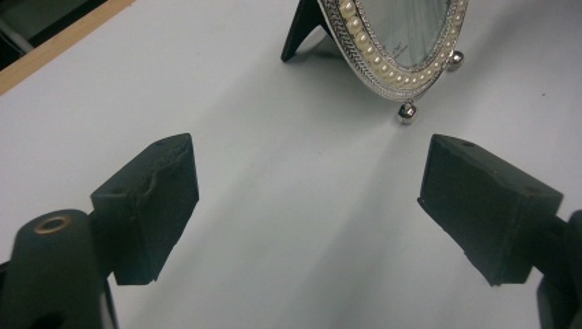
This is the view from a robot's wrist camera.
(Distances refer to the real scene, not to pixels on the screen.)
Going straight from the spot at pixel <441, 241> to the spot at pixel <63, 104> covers 305 millimetres.
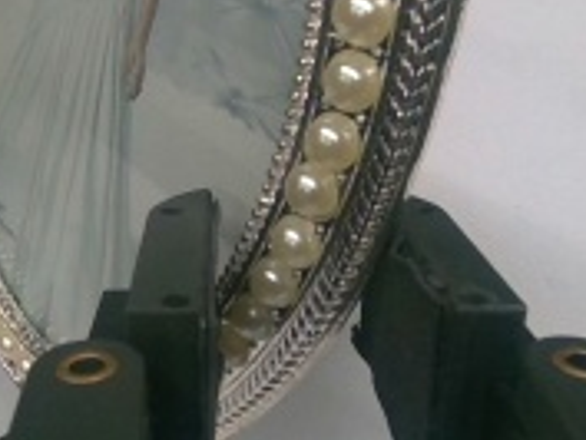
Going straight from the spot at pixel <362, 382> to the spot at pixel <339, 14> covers 122 millimetres.
